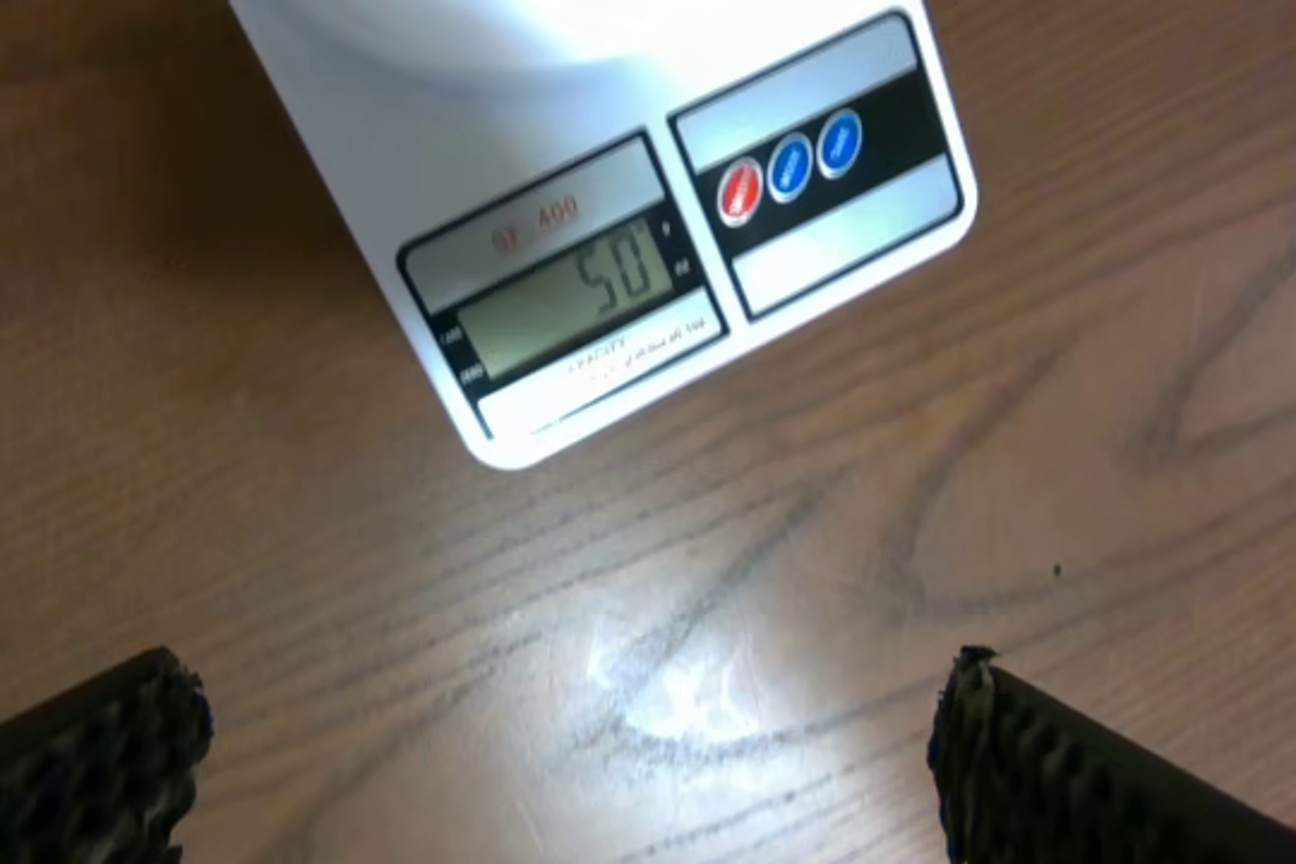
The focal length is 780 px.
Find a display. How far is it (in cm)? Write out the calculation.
Pixel: (608, 279)
Edge pixels: (473, 345), (658, 253)
Size in the image = sqrt((658 - 473)^2 + (345 - 253)^2) = 207 px
Physical size ≈ 5.1 cm
Depth = focal length * physical size / size in the image = 780 * 5.1 / 207 = 19.2 cm
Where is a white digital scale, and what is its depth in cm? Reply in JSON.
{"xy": [634, 176], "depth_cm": 18.7}
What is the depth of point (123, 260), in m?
0.193
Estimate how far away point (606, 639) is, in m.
0.222
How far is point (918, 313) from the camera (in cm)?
22.4
